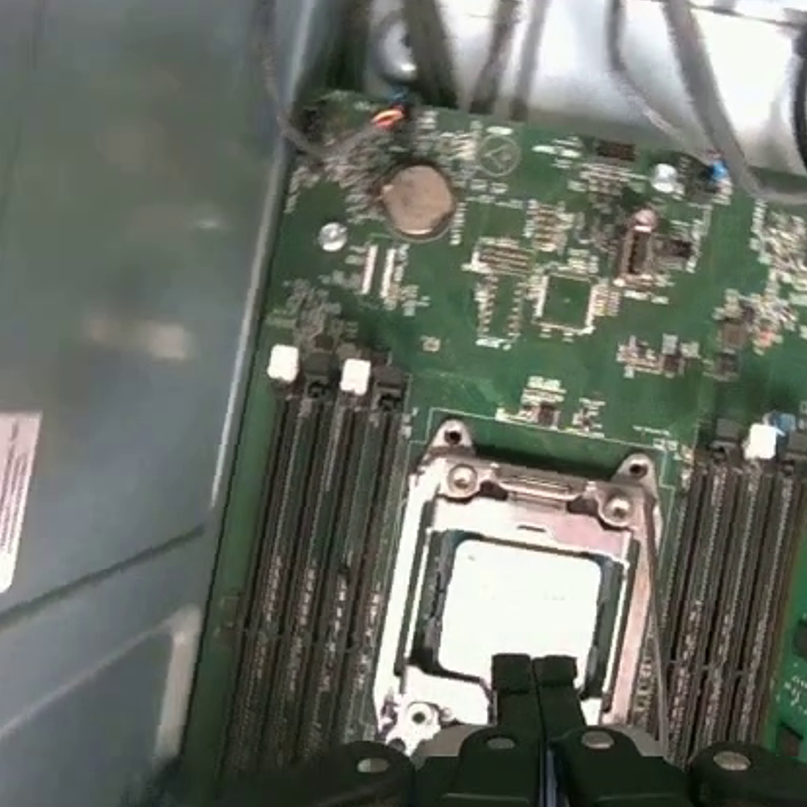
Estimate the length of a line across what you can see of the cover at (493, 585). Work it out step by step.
Real size ≈ 7.8 cm
Edges: (388, 587), (653, 582)
Size in pixels = √((653 - 388)² + (587 - 582)²) = 265 px
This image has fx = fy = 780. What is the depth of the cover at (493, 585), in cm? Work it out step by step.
Distance = focal length × real size / size in pixels = 780 × 7.8 / 265 = 23.0 cm
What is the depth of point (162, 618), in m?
0.201
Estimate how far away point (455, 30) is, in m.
0.250
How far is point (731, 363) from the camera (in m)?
0.231
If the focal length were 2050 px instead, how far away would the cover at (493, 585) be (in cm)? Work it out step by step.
Distance = focal length × real size / size in pixels = 2050 × 7.8 / 265 = 60.3 cm
